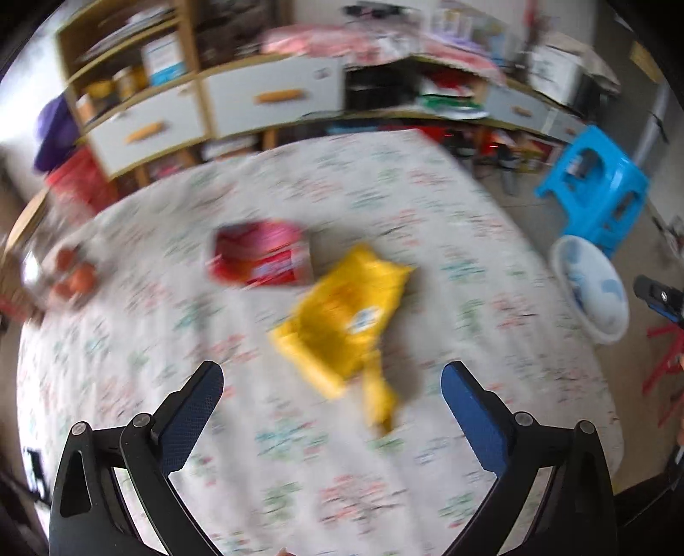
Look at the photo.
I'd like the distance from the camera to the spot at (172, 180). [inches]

11.8 in

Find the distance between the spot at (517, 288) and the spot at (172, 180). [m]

0.453 m

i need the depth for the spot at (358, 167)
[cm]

31.0 cm

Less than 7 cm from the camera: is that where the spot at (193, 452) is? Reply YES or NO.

NO

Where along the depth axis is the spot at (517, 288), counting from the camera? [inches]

8.8 in

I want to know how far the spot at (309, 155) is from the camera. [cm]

32.2 cm

